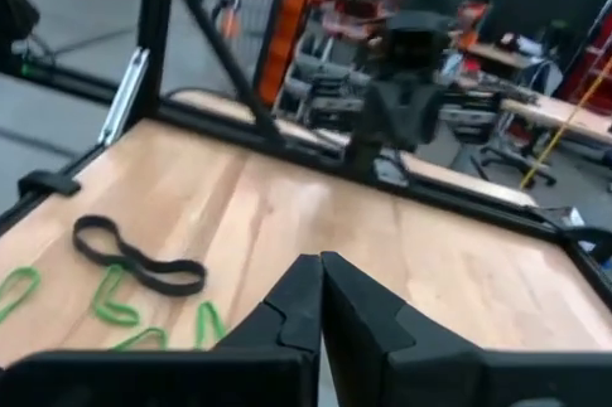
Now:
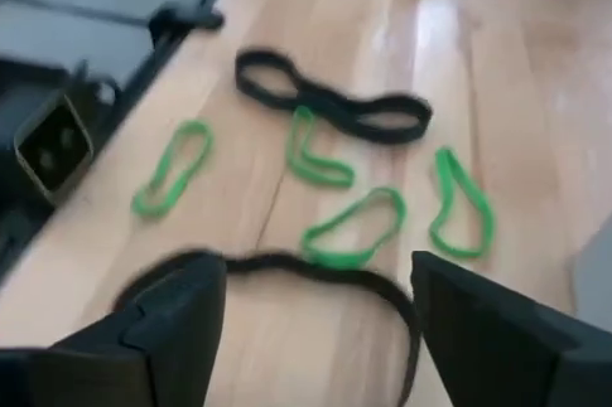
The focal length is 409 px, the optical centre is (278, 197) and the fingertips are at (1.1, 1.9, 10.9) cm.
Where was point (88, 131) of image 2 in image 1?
out of view
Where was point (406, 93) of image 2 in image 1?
[195, 259]
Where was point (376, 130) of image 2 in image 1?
[165, 285]
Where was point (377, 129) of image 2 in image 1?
[166, 284]
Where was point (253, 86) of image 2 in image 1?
[84, 244]
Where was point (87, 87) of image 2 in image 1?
out of view
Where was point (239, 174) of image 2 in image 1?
[50, 311]
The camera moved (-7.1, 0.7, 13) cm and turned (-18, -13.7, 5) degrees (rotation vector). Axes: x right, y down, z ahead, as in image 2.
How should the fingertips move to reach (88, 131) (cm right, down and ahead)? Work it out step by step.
Same point in image 1: out of view, so can't triangulate
Estimated depth ≈ 23.6 cm
Right of the camera = (x - centre x) · depth / focal length = (88 - 278) · 23.6 / 409 = -11.0 cm
Down from the camera = (y - centre y) · depth / focal length = (131 - 197) · 23.6 / 409 = -3.8 cm
From the fingertips = (right, down, depth) - fingertips = (-11.0, -3.8, 23.6) - (1.1, 1.9, 10.9) = (-12.1, -5.7, 12.7) cm
Between the fingers? no
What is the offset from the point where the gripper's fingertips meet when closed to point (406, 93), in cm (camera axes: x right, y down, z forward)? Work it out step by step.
Same point in image 1: (195, 259)
Lens distortion: small
With the camera's turn undone = (195, 259) rotated by (18, 13.7, -5) degrees = (295, 132)
Disparity in x = 295 - 406 = -111 px
Pixels from centre = 295 - 278 = 17 px
Depth = (focal length · move right - pixels from centre · move ahead) / disparity = (409 · (-7.1) - 17 · 13) / (-111) = (-2903.9 - 221) / (-111) = -3124.9 / (-111) = 28.2 cm
Right of the camera = (x - centre x) · depth / focal length = (406 - 278) · 28.2 / 409 = 8.8 cm
Down from the camera = (y - centre y) · depth / focal length = (93 - 197) · 28.2 / 409 = -7.2 cm
From the fingertips = (right, down, depth) - fingertips = (8.8, -7.2, 28.2) - (1.1, 1.9, 10.9) = (7.7, -9.1, 17.3) cm
Between the fingers? no
